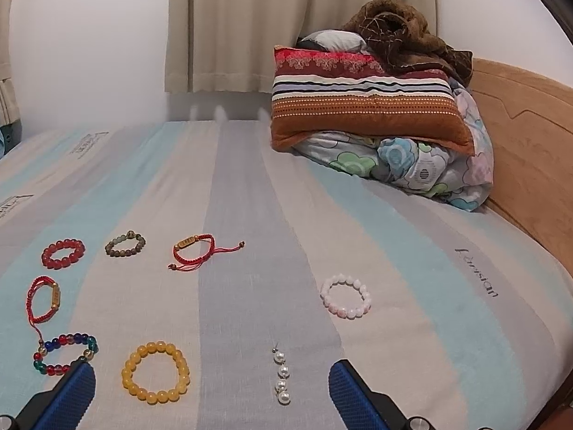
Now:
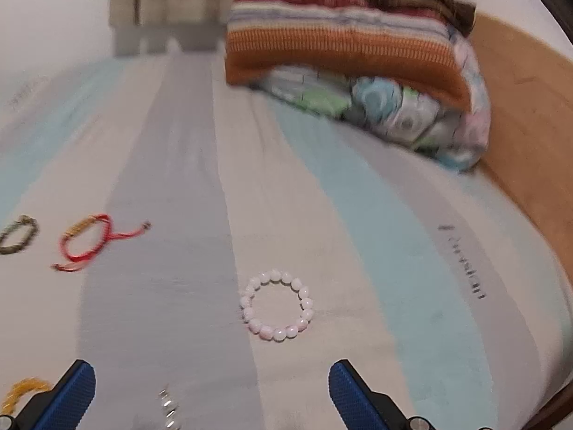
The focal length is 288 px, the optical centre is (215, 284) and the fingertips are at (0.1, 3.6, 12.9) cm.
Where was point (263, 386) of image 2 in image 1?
[345, 347]
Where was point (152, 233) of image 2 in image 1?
[245, 250]
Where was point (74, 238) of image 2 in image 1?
[183, 249]
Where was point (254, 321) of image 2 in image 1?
[332, 305]
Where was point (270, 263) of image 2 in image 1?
[337, 271]
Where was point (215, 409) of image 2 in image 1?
[314, 361]
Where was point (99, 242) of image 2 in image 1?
[207, 252]
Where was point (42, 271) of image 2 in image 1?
[157, 269]
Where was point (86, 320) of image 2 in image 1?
[204, 304]
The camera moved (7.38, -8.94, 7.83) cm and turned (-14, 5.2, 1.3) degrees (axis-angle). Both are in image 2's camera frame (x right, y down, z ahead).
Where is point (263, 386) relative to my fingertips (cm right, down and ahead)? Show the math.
Same point in image 1: (345, 347)
Lens distortion: noticeable, but triangulation still works here
With the camera's turn undone = (345, 347) rotated by (14, -5.2, -1.3) degrees = (313, 272)
Parallax in y = 272 - 386 = -114 px
Pixels from centre = 272 - 284 = -12 px
Depth = (focal length * move down - pixels from centre * move ahead) / parallax = (288 * (-8.94) - (-12) * 7.83) / (-114) = (-2574.72 - (-93.96)) / (-114) = -2480.76 / (-114) = 21.8 cm
Right of the camera: about 3.8 cm
Down from the camera: about 8.1 cm
From the fingertips = (right, down, depth) - fingertips = (3.8, 8.1, 21.8) - (0.1, 3.6, 12.9) = (3.7, 4.5, 8.9) cm
Between the fingers? no
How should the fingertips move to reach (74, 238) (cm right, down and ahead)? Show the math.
Same point in image 1: (183, 249)
Lens distortion: too large to triangulate
Depth by eye: about 29.3 cm
Right of the camera: about -15.9 cm
Down from the camera: about -5.2 cm
From the fingertips = (right, down, depth) - fingertips = (-15.9, -5.2, 29.3) - (0.1, 3.6, 12.9) = (-16.0, -8.8, 16.4) cm
Between the fingers? no
